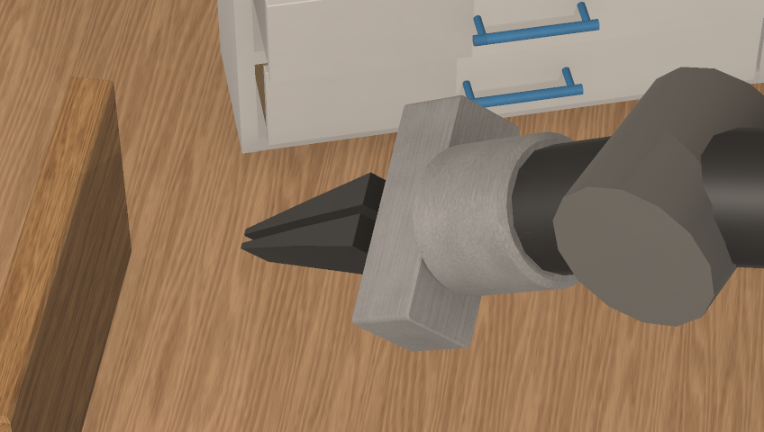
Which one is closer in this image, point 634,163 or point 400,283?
point 634,163

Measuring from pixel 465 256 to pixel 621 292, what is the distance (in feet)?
0.283

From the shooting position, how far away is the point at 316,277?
2.590 m

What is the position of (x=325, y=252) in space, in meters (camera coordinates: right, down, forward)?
(-0.026, 0.017, 1.231)

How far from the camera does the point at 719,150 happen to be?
1.049 m

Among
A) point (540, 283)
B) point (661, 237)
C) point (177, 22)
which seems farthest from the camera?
point (177, 22)

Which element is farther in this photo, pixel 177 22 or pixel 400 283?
pixel 177 22

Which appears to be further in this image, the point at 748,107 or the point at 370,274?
the point at 370,274

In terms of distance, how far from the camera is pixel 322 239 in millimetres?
1221

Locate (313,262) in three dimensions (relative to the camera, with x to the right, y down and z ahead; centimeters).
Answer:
(-3.3, 2.2, 126.4)

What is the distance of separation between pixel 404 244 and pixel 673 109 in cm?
16.1

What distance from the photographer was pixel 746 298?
2.573 metres

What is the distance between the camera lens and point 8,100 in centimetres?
275.2

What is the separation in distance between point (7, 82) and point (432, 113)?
1631 mm

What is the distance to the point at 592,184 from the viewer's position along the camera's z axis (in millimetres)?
1049

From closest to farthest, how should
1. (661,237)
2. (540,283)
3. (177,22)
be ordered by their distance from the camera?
(661,237)
(540,283)
(177,22)

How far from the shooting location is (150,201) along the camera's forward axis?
2.657 metres

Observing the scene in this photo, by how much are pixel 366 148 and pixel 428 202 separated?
1.558 m

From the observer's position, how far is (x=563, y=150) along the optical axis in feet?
3.654

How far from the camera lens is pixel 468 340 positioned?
1178 millimetres

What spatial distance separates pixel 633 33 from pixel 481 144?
147.7cm

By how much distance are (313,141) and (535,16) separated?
0.288 m

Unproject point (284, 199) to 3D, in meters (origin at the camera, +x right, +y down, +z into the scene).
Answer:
(-0.099, -0.017, 2.659)
